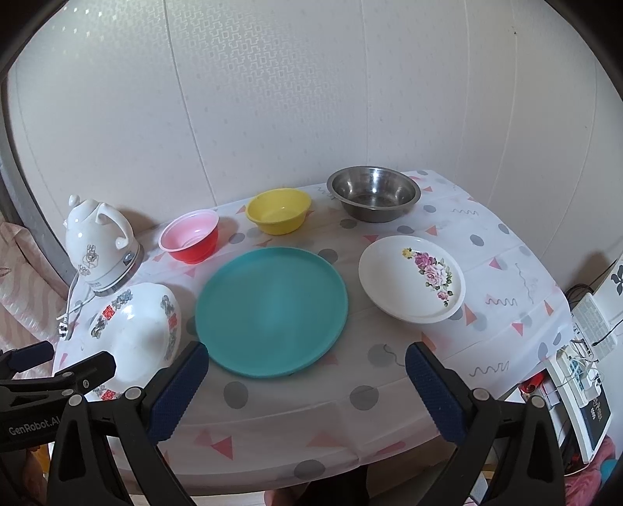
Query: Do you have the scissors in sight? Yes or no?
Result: No.
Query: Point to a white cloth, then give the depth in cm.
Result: [502, 269], 29.4 centimetres
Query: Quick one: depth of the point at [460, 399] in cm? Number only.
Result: 5.8
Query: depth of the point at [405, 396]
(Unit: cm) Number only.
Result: 20.3
